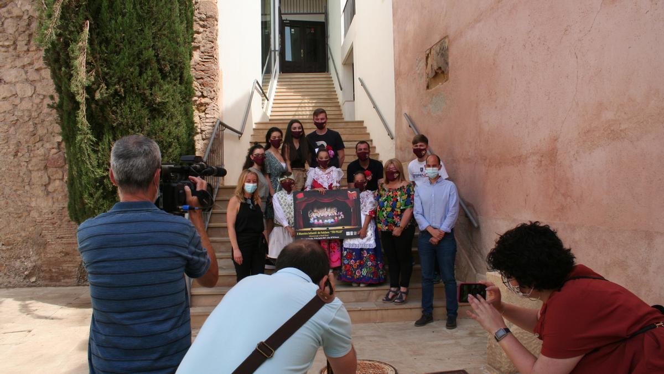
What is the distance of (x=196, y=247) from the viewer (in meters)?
2.03

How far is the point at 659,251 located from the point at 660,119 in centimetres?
82

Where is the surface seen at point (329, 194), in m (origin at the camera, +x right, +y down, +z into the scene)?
(-0.03, 0.08, 5.97)

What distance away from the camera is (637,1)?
11.2ft

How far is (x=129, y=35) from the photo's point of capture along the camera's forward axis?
240 inches

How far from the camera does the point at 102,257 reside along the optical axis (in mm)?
1879

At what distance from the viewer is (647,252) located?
131 inches

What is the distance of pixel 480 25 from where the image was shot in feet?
18.8

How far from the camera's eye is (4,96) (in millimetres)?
7547

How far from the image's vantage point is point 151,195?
2012mm

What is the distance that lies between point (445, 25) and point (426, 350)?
4.17m

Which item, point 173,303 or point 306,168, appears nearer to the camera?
point 173,303

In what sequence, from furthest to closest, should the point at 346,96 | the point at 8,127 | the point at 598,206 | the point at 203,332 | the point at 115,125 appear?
1. the point at 346,96
2. the point at 8,127
3. the point at 115,125
4. the point at 598,206
5. the point at 203,332

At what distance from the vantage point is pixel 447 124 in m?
6.70

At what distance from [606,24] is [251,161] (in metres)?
3.87

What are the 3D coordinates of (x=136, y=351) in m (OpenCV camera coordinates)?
(-0.70, 0.59, 1.86)

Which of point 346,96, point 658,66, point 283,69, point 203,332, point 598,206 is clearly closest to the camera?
point 203,332

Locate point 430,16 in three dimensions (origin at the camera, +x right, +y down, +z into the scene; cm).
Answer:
(138, -239, 724)

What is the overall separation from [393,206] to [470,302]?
11.3 feet

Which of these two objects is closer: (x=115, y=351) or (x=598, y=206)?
(x=115, y=351)

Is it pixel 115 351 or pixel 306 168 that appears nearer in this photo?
pixel 115 351

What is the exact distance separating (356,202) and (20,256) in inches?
205

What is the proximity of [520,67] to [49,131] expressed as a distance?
6576 millimetres
